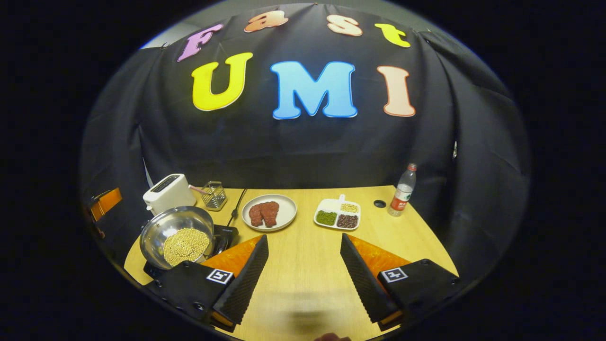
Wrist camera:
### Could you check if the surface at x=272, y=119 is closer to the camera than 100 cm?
Yes.

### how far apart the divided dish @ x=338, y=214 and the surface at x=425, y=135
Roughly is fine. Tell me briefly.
From the divided dish @ x=338, y=214 to the surface at x=425, y=135 it is 62 cm.

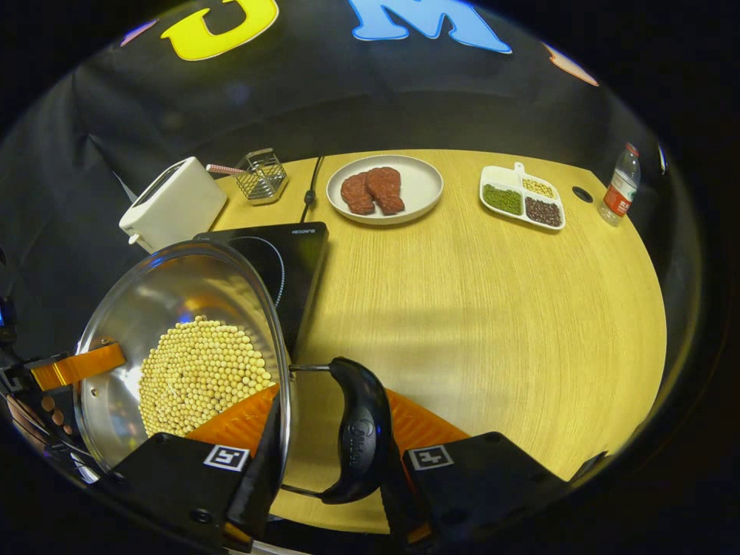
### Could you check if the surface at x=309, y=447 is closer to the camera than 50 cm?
Yes.

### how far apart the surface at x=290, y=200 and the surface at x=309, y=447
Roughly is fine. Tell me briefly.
From the surface at x=290, y=200 to the surface at x=309, y=447 it is 47 cm.

